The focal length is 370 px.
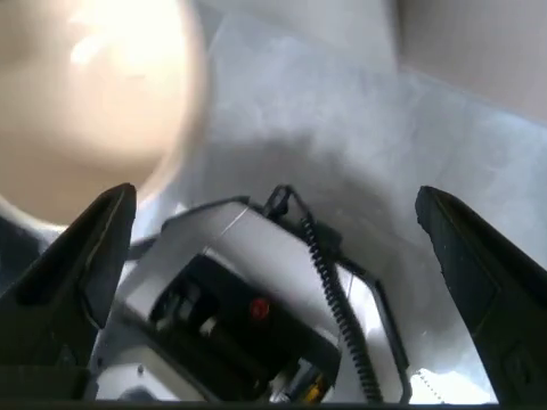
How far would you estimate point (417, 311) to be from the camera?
2.320 feet

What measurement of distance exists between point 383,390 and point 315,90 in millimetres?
556

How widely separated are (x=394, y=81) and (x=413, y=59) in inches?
5.20

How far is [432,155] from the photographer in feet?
2.284

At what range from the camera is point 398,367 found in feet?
1.664

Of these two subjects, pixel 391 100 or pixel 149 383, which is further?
pixel 391 100

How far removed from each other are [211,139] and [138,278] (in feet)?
1.206

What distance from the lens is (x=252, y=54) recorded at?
2.694 feet

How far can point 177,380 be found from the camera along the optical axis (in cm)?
37.5

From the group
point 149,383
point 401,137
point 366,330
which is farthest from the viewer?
point 401,137

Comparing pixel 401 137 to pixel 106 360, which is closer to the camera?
pixel 106 360

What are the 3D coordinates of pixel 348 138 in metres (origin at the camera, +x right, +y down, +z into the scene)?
(0.147, -0.133, 0.751)

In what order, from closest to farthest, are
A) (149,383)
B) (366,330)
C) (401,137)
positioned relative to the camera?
(149,383) < (366,330) < (401,137)

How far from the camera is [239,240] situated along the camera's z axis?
0.584 meters

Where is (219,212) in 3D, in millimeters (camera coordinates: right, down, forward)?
(-87, 12, 592)

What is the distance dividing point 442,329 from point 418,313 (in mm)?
46

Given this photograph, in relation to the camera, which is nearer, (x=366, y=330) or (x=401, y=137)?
(x=366, y=330)

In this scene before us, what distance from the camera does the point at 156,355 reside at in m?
0.384

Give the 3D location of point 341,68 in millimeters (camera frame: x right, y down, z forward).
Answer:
(134, -272, 752)

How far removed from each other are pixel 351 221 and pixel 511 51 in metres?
0.372

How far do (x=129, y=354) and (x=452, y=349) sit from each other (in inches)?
22.28

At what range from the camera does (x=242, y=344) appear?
1.980ft

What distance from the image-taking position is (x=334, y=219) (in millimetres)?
764
